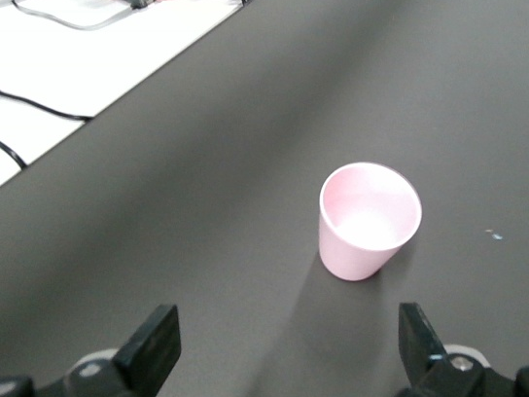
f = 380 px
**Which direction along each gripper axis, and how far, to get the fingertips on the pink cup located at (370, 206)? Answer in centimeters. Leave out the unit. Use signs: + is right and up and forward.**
[+5.9, +3.0, +16.8]

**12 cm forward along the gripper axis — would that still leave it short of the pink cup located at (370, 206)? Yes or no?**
Yes

